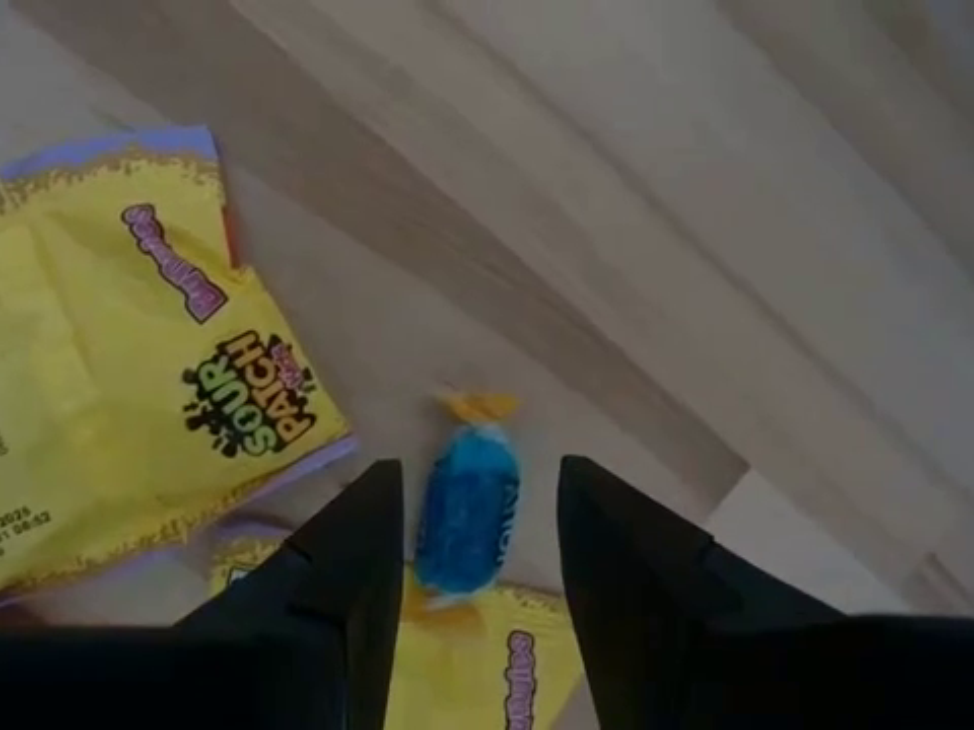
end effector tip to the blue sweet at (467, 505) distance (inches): 0.9
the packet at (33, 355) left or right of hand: left
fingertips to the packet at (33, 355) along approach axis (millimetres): 13
